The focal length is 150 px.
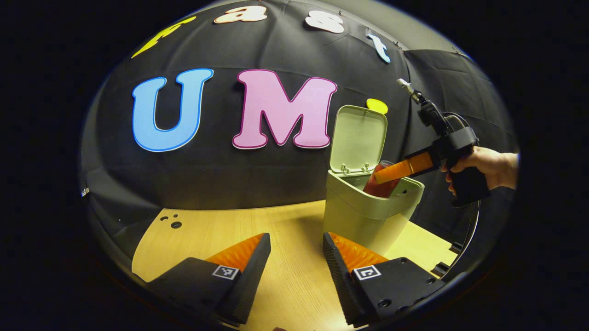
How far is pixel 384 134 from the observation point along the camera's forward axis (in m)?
0.394

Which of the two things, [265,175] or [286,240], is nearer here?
[286,240]

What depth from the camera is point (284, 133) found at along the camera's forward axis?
0.474m

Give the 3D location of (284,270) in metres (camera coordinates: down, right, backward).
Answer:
(0.298, -0.027, -0.303)

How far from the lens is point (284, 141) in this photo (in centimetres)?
48.4

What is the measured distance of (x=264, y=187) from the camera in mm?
548

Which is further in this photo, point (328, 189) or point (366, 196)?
point (328, 189)

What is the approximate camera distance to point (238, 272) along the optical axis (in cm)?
6.6

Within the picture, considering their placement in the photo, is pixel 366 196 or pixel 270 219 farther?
pixel 270 219

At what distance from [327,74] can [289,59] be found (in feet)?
0.508

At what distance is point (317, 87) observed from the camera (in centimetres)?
44.3

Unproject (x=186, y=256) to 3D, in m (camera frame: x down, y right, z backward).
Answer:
(0.289, -0.321, -0.271)

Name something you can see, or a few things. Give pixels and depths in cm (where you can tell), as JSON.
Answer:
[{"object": "wooden table", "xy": [207, 234], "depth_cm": 39.6}, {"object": "pale green desktop bin", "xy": [368, 216], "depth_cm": 22.4}, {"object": "red pop can", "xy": [382, 187]}]

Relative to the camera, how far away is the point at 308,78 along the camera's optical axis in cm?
42.0

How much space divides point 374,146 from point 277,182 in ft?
1.219

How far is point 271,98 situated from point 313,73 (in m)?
0.193

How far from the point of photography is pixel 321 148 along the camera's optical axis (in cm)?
54.5

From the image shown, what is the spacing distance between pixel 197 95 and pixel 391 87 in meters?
0.881
